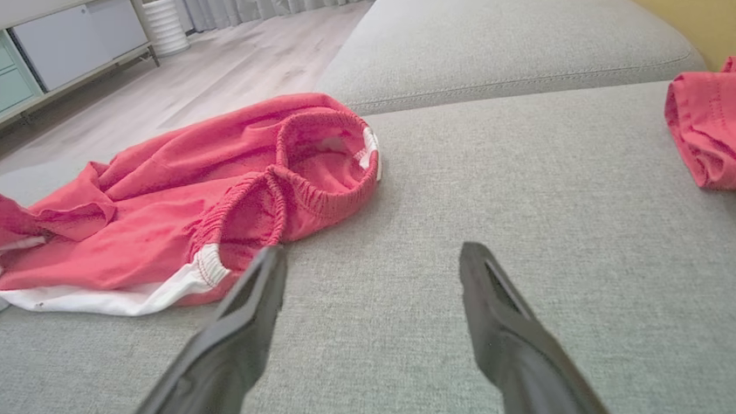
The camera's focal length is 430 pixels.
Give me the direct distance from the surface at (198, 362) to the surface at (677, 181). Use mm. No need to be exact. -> 273 mm.
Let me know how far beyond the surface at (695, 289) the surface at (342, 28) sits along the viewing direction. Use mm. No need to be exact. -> 2528 mm.
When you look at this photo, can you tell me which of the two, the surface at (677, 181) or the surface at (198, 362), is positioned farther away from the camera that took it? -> The surface at (677, 181).
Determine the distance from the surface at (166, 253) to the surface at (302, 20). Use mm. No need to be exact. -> 3396 mm.
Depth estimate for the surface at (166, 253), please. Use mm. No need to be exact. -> 239 mm.
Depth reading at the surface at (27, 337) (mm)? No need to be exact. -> 247 mm.
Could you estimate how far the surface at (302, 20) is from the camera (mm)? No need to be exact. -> 3294 mm.
